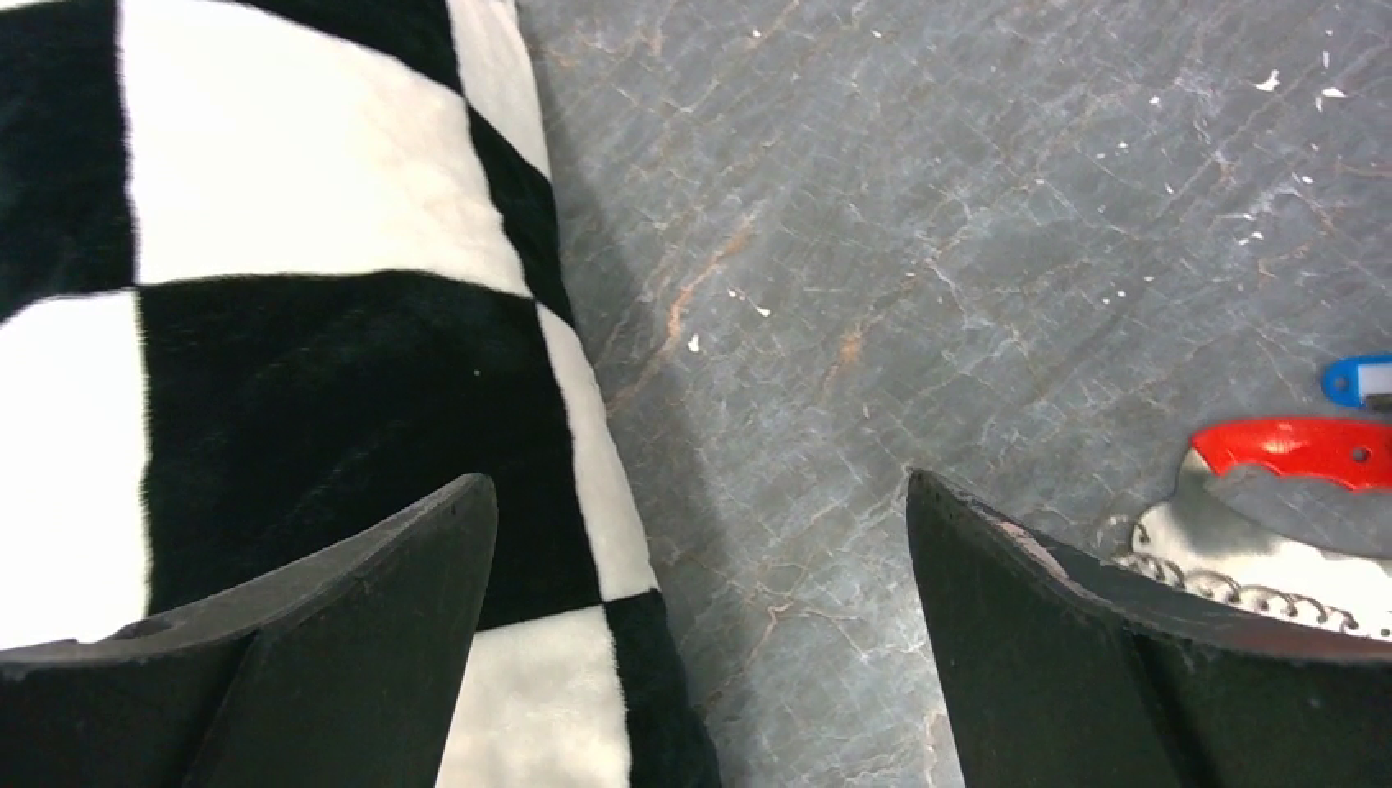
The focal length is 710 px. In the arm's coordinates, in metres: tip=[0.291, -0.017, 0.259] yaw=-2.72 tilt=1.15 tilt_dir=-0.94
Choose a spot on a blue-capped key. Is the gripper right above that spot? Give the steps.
Blue-capped key: pixel (1355, 384)
Where the gripper would land: (902, 524)
Offset right in the picture ≈ 0.195 m
Offset up in the picture ≈ 0.053 m
Picture right, in the arm's axes = (cos(yaw), sin(yaw)) = (cos(-2.72), sin(-2.72)) = (-0.912, -0.409)
Picture up, in the arm's axes = (-sin(yaw), cos(yaw)) = (0.409, -0.912)
Move = offset right × picture right + offset up × picture up = 0.195 × (-0.912, -0.409) + 0.053 × (0.409, -0.912) = (-0.156, -0.128) m
New position = tip + move = (0.291, -0.017) + (-0.156, -0.128) = (0.135, -0.145) m
Length of the move = √((-0.156)² + (-0.128)²) = 0.202 m
Lined up (within 0.02 m)? 0.202 ≥ 0.02, so no
